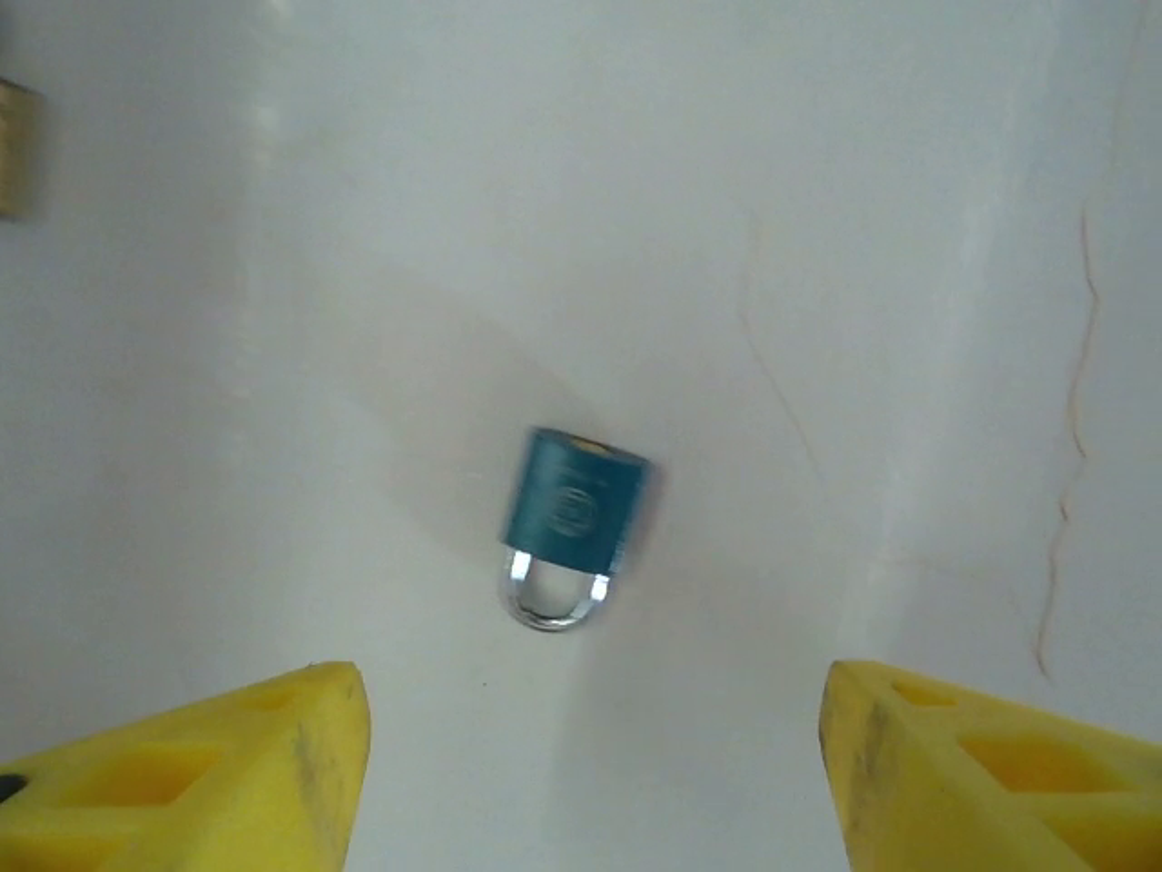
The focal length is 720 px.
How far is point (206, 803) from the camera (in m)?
0.060
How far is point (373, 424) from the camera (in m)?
0.151
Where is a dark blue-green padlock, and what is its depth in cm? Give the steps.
Position in the image: (578, 491)
Edges: (508, 517), (621, 552)
Size in pixels = sqrt((621 - 508)**2 + (552 - 517)**2) = 118 px
Actual size ~ 2.4 cm
Distance from the camera = focal length * actual size / size in pixels = 720 * 2.4 / 118 = 14.6 cm
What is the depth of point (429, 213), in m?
0.141
